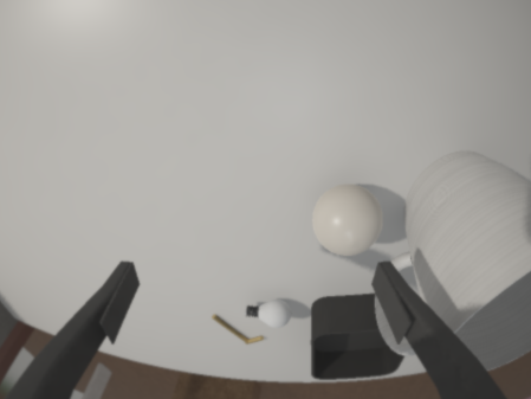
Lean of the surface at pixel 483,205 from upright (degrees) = 3
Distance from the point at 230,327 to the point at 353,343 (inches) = 5.3
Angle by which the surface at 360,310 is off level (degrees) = 90
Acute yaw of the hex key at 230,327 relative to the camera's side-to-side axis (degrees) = 52
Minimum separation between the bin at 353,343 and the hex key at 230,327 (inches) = 2.0
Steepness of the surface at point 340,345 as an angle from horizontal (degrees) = 1
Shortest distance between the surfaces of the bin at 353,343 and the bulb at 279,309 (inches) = 0.7
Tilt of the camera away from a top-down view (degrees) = 33
